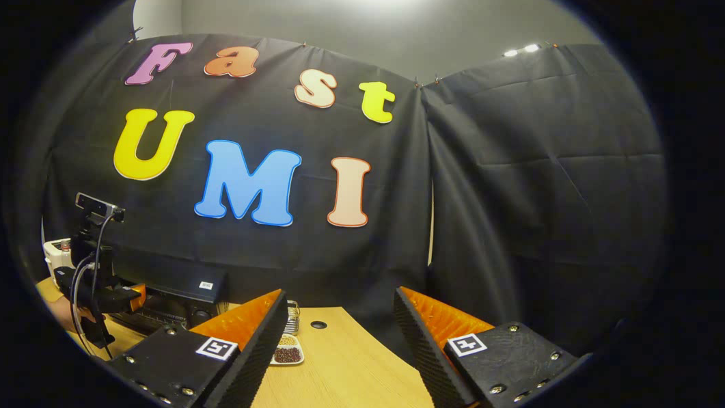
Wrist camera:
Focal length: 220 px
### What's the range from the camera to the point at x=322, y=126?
78.3 cm.

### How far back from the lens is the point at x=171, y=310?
27.1 cm.

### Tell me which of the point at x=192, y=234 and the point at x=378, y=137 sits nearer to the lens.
The point at x=192, y=234.

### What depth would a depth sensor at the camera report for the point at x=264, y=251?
66.5 cm.

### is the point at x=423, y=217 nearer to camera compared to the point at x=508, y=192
Nope.

